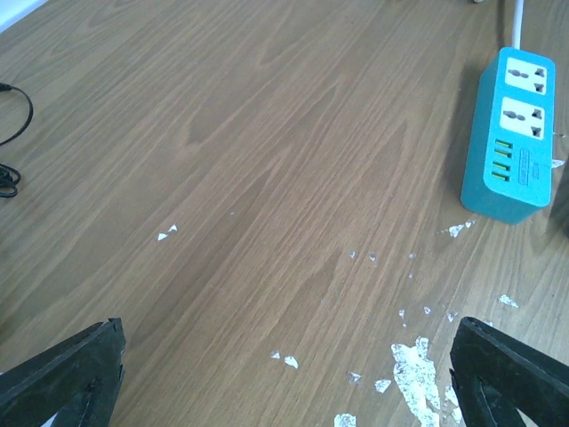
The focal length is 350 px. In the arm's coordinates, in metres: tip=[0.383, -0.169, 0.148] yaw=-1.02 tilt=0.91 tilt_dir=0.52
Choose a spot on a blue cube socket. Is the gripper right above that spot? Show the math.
Blue cube socket: pixel (507, 186)
Spot straight below the gripper: (276, 369)
Offset right in the image ≈ 0.163 m
Offset up in the image ≈ 0.117 m
Image right, in the arm's axes = (cos(yaw), sin(yaw)) = (cos(-1.02), sin(-1.02)) = (0.523, -0.852)
Image up, in the arm's axes = (-sin(yaw), cos(yaw)) = (0.852, 0.523)
Move = offset right × image right + offset up × image up = 0.163 × (0.523, -0.852) + 0.117 × (0.852, 0.523) = (0.185, -0.078) m
Goal = tip + move = (0.383, -0.169) + (0.185, -0.078) = (0.568, -0.247) m
Distance to move = √(0.185² + (-0.078)²) = 0.201 m
Lined up (within 0.02 m)? 0.201 ≥ 0.02, so no
